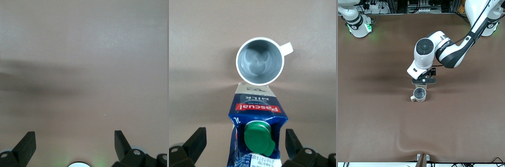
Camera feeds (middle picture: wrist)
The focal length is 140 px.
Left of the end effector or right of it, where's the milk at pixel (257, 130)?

right

